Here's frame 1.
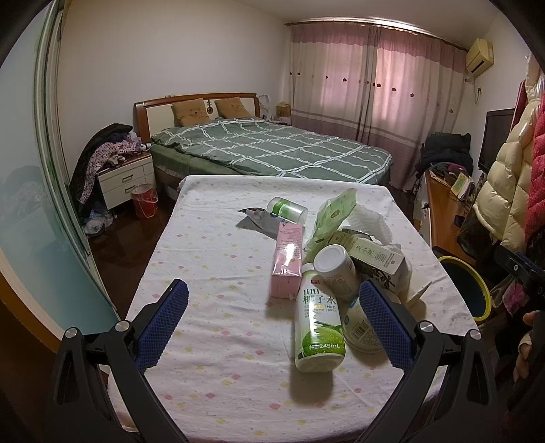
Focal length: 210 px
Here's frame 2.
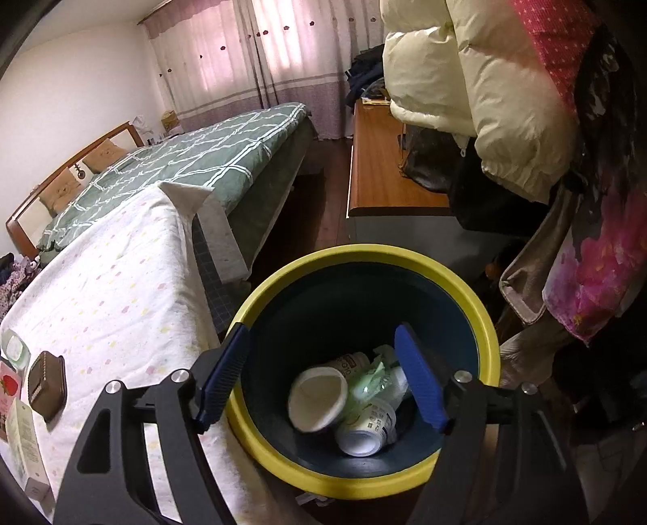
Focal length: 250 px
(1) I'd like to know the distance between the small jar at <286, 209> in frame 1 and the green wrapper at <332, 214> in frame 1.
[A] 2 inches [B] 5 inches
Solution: [B]
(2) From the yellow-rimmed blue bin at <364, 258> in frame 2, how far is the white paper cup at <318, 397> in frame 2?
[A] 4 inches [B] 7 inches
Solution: [B]
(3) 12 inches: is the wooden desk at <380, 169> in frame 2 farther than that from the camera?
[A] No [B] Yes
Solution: [B]
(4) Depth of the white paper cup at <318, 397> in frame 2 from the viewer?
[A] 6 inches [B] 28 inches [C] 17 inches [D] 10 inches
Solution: [D]
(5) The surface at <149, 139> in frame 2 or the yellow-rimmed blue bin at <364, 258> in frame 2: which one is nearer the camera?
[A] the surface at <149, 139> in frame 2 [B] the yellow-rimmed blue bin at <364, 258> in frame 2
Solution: [B]
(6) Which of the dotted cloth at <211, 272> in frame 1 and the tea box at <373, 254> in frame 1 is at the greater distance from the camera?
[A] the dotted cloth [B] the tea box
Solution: [A]
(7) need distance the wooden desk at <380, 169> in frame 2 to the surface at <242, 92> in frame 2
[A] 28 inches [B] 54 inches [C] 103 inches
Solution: [C]
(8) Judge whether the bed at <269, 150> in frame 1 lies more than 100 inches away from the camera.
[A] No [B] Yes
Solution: [A]
